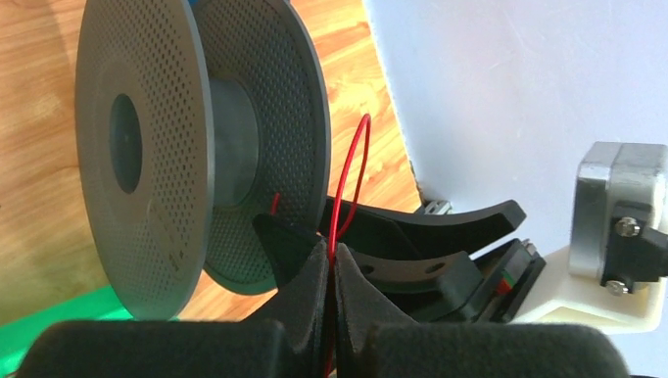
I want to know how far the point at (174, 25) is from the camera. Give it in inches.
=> 6.9 inches
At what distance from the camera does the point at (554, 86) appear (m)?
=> 0.471 metres
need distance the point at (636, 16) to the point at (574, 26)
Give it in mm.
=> 52 millimetres
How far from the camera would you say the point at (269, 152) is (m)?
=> 0.240 metres
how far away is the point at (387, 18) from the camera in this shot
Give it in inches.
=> 21.5 inches
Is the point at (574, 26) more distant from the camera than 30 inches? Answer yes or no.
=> No
